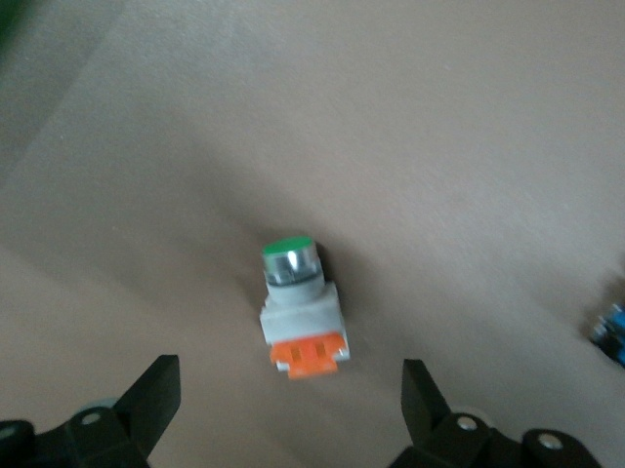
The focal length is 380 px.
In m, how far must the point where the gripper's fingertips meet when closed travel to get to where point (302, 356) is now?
0.015

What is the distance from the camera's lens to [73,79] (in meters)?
0.180

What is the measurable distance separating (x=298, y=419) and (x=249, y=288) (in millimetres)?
84

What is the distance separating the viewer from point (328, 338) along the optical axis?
0.174 metres

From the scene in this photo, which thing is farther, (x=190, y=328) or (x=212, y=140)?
(x=190, y=328)

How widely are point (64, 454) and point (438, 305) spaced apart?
167 mm

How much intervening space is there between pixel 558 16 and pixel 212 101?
6.37 inches

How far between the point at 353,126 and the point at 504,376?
15.9cm

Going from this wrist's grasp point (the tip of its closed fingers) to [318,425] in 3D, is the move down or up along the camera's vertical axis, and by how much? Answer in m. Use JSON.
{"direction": "down", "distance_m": 0.047}

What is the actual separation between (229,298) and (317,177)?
80 mm

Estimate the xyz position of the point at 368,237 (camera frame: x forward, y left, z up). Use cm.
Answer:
(19.3, -2.7, 0.0)

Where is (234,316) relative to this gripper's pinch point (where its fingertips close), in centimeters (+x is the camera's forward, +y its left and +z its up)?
(4.1, 3.3, 2.0)

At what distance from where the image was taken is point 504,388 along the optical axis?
21.0cm

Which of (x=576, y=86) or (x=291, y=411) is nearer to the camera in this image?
(x=576, y=86)

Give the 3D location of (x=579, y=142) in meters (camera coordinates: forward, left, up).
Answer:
(0.180, -0.126, 0.046)

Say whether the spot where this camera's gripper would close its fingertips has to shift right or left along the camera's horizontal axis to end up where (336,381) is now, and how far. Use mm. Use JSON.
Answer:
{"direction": "right", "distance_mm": 22}

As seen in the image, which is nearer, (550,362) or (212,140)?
(212,140)

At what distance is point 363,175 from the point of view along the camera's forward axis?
186 millimetres

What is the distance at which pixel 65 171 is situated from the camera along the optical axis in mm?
190

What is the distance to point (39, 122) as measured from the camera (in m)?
0.185

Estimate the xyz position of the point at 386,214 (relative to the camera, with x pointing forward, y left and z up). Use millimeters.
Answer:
(190, -35, 12)

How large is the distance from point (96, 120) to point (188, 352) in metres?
0.130

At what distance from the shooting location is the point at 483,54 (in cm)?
17.2

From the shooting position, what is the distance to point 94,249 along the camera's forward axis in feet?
0.651

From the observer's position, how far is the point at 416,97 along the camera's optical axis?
0.581 ft
